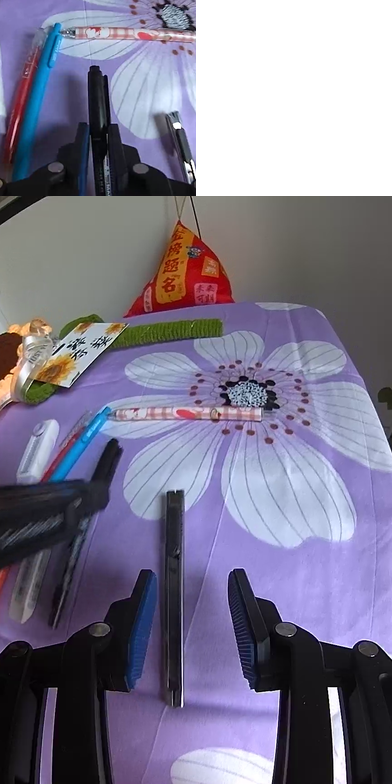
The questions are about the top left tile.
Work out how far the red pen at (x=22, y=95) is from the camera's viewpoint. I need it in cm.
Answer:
14 centimeters
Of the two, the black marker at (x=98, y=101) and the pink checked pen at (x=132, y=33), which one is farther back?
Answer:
The pink checked pen
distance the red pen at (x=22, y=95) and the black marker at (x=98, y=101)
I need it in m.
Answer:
0.05 meters
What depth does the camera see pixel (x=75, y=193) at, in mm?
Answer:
73 millimeters
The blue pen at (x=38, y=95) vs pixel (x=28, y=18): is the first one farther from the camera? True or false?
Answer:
False
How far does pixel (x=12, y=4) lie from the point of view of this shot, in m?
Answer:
0.16 meters
